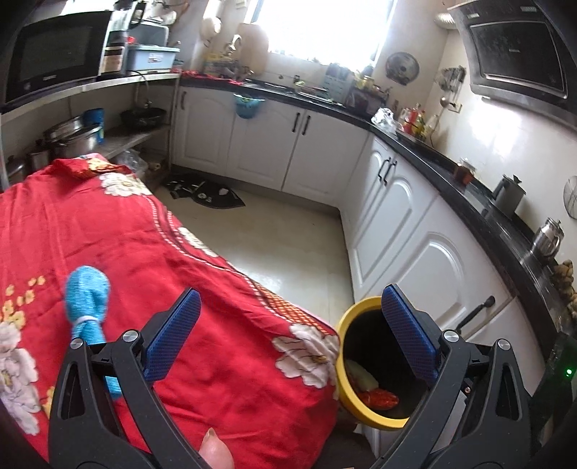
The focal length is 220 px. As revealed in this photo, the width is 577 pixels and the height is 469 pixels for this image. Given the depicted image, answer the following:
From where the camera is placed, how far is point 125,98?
998 mm

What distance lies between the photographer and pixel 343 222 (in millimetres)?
1375

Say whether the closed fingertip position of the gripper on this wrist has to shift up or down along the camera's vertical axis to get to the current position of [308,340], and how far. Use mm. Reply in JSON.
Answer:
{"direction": "down", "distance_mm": 94}

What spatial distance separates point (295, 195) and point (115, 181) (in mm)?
1243

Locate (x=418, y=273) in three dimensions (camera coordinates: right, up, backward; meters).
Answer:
(0.378, -0.127, -0.557)

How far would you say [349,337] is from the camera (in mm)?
437

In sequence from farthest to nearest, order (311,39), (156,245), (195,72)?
(311,39)
(195,72)
(156,245)

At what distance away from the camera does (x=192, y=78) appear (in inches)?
41.40

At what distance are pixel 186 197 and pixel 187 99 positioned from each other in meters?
0.653

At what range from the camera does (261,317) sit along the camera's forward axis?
248 mm

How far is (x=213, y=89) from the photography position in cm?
110.8

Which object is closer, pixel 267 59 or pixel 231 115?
pixel 231 115

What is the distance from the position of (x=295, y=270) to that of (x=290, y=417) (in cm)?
96.0

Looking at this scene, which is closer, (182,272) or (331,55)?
(182,272)

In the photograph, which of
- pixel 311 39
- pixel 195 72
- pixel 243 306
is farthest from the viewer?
pixel 311 39

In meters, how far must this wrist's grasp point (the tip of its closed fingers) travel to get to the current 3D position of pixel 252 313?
0.143

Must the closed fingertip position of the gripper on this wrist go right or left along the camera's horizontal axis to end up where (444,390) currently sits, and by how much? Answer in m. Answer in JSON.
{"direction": "right", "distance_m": 0.045}

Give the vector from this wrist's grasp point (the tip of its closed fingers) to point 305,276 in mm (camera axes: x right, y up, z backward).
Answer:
(85, -200, -980)

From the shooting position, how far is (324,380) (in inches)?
8.42

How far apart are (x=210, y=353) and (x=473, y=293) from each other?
498mm

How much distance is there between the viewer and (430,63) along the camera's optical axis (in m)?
1.198

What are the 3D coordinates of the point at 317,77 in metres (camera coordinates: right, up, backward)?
(0.232, 1.221, -1.466)

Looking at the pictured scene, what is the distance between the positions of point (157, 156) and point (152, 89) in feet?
1.617

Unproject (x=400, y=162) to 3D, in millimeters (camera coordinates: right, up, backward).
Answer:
(466, 280, -813)

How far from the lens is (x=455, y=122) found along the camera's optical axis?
1.071m

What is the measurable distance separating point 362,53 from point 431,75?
631 mm

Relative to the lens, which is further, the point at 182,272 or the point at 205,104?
the point at 205,104
